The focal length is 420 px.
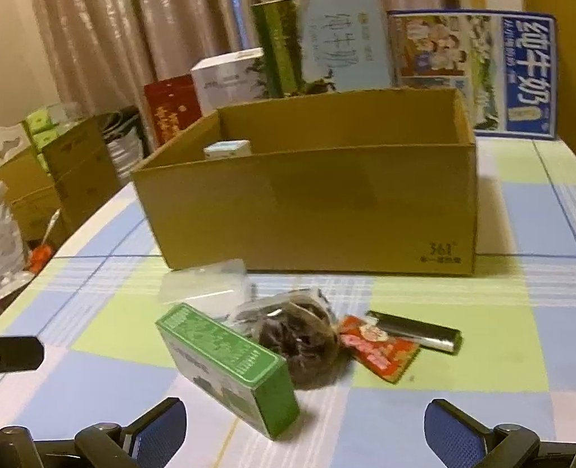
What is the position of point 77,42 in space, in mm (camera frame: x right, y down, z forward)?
(-1022, -980, 1728)

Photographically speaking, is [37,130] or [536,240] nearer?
[536,240]

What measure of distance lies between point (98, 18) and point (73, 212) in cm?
100.5

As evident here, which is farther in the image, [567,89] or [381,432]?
[567,89]

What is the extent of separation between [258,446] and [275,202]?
0.216 m

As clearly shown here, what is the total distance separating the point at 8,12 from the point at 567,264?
8.019ft

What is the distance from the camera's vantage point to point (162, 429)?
0.328 ft

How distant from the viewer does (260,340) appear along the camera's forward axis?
0.302m

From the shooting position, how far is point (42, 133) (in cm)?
142.3

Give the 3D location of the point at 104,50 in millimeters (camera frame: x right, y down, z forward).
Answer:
(-852, -890, 1711)

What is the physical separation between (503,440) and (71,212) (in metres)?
1.438

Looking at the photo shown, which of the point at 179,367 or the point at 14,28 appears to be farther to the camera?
the point at 14,28

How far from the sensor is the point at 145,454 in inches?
3.49

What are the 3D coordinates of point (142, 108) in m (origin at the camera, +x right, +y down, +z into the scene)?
(-0.643, -0.577, 1.739)

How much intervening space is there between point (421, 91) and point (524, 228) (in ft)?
0.683

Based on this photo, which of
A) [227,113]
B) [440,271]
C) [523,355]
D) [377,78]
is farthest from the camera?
[377,78]

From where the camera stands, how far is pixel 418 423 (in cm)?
24.8

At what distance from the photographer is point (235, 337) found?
0.276 metres

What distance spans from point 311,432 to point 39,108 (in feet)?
7.253

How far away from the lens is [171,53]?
1.635 m

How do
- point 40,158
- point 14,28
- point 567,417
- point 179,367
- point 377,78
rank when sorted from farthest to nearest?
point 14,28, point 40,158, point 377,78, point 179,367, point 567,417

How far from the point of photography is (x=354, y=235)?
1.256ft

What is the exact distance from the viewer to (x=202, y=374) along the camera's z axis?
28.9cm
